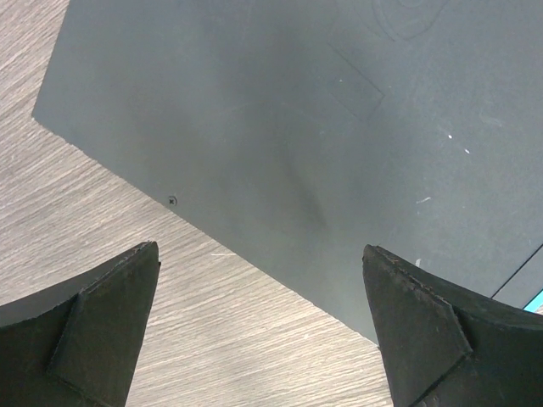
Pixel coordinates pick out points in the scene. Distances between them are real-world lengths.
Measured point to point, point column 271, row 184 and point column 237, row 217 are 1 inch apart.
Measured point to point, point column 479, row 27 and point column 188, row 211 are 7 inches apart.
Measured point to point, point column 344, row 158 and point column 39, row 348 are 6 inches apart.
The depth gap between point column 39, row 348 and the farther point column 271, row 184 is 5 inches.
